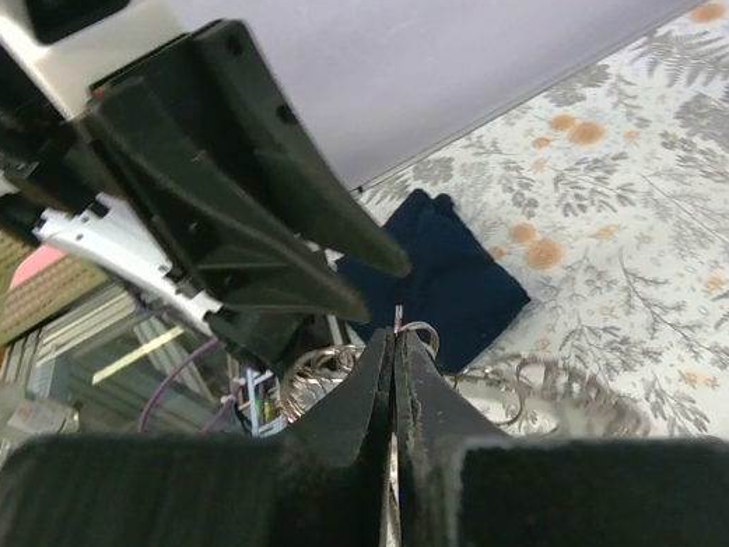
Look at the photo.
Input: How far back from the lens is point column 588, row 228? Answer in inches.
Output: Estimated at 22.3 inches.
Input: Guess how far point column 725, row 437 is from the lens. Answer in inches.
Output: I'd say 15.8 inches.
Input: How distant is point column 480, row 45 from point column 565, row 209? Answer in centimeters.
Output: Straight line: 28.4 centimeters.
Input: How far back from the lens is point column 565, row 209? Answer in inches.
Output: The depth is 23.4 inches.
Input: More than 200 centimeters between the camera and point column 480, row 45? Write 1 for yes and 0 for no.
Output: 0
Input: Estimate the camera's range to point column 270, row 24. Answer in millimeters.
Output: Point column 270, row 24 sits about 664 millimeters away.
